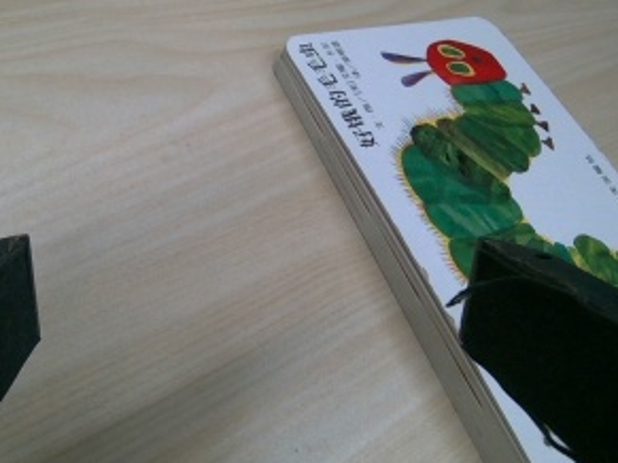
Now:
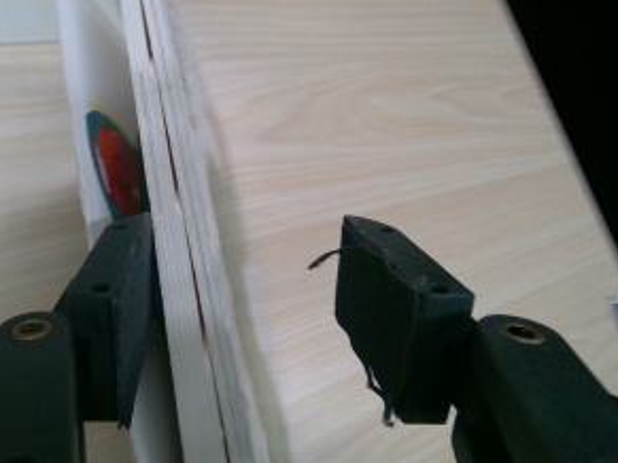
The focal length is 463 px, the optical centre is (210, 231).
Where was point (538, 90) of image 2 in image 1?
out of view
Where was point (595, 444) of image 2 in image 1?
on the gripper
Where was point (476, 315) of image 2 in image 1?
out of view
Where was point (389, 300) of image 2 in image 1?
on the gripper
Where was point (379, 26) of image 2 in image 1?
out of view
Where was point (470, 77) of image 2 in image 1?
out of view
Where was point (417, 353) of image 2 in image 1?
on the gripper
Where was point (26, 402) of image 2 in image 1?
on the gripper
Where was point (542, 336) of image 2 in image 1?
on the gripper
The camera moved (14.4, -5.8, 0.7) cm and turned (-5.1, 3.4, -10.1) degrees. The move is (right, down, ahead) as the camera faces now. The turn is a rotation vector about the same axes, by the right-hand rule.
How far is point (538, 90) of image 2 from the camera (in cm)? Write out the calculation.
In image 1: out of view, so can't triangulate
Depth ≈ 39.4 cm
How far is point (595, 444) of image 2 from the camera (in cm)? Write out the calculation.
In image 1: it moves with the camera, so can't triangulate
Depth ≈ 5.0 cm
